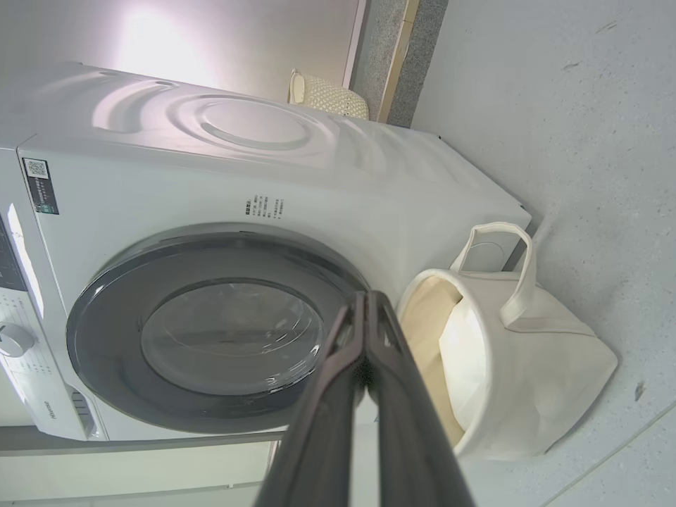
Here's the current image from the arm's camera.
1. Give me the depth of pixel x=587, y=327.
It's 46 cm away.
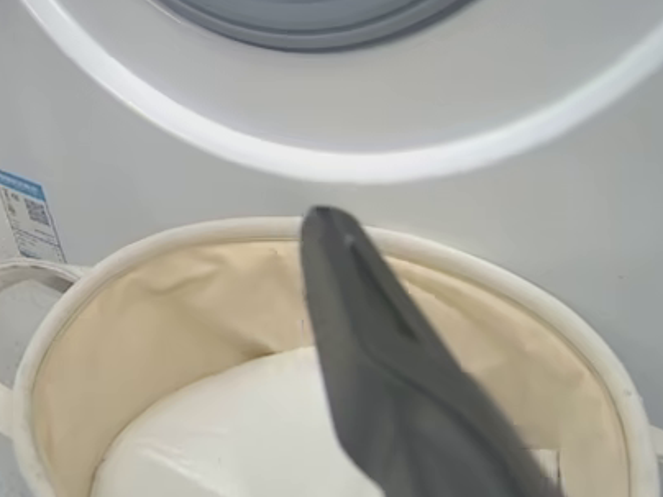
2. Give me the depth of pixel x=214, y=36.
It's 51 cm away.
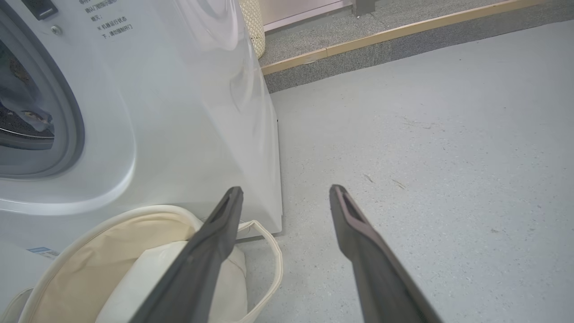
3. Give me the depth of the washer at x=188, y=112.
It's 25 cm away.
